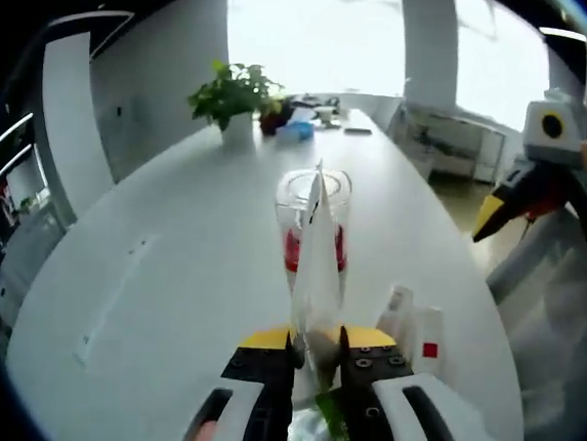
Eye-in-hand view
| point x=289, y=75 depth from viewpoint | 177.3 cm |
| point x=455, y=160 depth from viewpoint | 179.2 cm |
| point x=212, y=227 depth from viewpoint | 37.7 cm |
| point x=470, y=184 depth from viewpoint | 193.5 cm |
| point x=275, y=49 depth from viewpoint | 161.7 cm |
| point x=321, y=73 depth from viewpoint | 172.8 cm |
